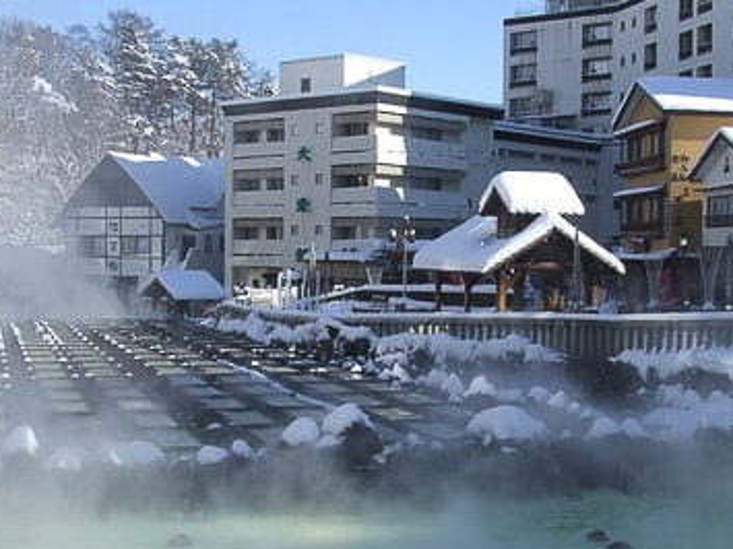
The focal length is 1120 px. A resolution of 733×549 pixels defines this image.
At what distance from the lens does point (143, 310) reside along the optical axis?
58597mm

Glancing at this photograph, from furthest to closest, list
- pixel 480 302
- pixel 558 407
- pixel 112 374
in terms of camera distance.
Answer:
pixel 480 302 → pixel 112 374 → pixel 558 407

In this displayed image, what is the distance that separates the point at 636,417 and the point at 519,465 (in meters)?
5.12

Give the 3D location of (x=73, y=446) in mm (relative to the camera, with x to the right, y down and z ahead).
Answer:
(-3721, 2192, 14293)

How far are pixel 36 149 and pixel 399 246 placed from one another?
25.4 meters

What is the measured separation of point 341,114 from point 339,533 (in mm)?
42230

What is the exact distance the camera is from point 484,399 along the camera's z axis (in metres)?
21.5

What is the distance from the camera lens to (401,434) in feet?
56.5

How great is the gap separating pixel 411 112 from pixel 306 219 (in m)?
7.14

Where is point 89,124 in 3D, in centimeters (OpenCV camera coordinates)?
(-1559, -843, 6363)

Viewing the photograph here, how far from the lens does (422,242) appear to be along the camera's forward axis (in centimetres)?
5116

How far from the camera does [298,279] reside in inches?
2098

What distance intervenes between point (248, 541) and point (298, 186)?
42615 millimetres

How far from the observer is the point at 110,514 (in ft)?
41.8

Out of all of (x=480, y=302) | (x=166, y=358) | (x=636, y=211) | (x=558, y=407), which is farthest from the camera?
(x=636, y=211)

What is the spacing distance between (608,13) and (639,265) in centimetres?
2234

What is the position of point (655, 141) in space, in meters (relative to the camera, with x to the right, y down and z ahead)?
(11.12, -5.12, 42.81)

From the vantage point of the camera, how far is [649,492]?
14.0 metres

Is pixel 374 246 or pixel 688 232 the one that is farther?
pixel 374 246

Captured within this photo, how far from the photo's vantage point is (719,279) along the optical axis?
3785 cm

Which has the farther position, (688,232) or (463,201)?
(463,201)

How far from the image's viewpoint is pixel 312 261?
156 feet
